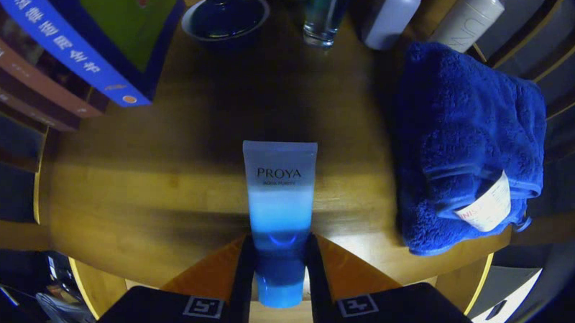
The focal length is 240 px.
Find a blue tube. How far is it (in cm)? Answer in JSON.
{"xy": [279, 202], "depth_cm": 11.8}
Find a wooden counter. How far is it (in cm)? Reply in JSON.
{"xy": [162, 184], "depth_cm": 16.8}
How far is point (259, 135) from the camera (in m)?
0.179
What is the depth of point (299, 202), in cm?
11.9
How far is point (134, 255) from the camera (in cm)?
15.0
